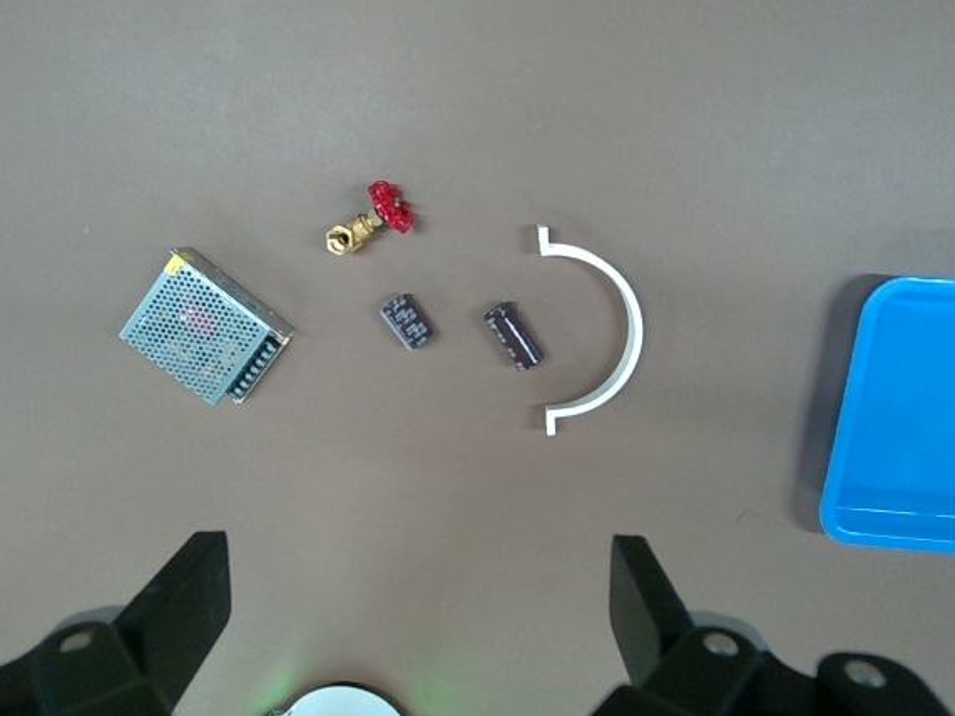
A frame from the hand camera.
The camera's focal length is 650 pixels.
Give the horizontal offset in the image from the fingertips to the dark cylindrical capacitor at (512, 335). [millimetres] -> right: 57
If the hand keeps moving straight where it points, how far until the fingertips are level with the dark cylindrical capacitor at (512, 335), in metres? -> 0.434
